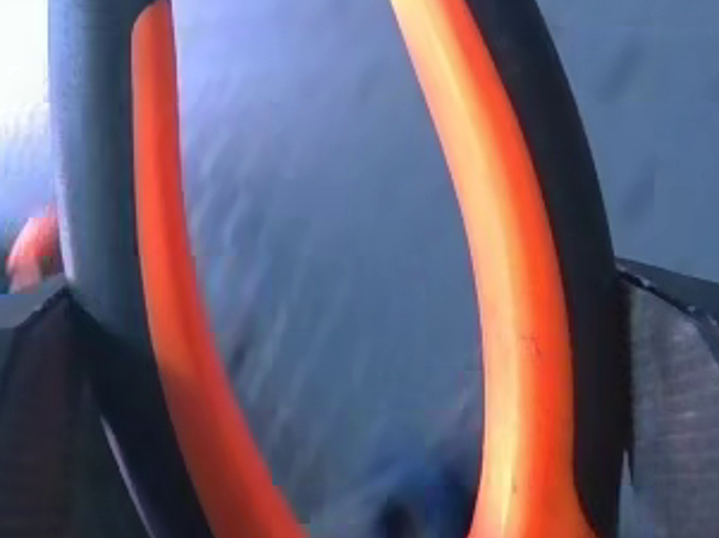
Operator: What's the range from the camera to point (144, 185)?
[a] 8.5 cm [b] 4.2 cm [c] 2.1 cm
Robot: [a] 8.5 cm
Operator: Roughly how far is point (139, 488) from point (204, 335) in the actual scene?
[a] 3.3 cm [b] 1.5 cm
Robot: [b] 1.5 cm
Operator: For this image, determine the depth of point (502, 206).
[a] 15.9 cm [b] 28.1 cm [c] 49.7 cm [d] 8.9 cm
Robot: [d] 8.9 cm
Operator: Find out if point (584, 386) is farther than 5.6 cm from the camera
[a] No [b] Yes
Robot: [b] Yes
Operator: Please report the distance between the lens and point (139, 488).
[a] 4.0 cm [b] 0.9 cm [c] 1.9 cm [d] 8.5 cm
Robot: [d] 8.5 cm
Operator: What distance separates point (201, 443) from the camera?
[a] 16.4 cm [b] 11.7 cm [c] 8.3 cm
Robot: [c] 8.3 cm
